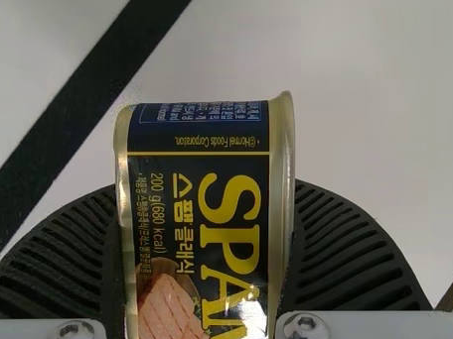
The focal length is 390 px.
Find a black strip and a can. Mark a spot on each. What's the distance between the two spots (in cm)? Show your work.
Black strip: pixel (57, 135), depth ≈ 20.5 cm
Can: pixel (205, 169), depth ≈ 9.5 cm
Gap across the image ≈ 9.1 cm
Depth gap = 20.5 - 9.5 = 11.0 cm
Straight-line distance = √(gap across the image² + depth gap²) = √(9.1² + 11.0²) = 14.3 cm
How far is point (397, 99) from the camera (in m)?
0.27
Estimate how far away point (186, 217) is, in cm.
9.7
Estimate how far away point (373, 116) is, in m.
0.27
